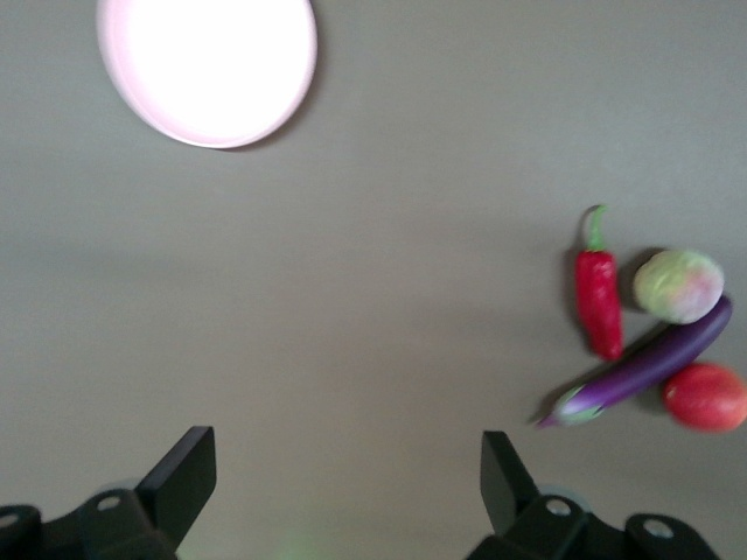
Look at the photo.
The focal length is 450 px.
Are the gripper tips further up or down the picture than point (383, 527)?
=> up
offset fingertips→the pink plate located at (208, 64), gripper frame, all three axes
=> 15.7 centimeters left; 25.4 centimeters up; 30.2 centimeters forward
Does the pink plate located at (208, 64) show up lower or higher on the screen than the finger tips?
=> higher
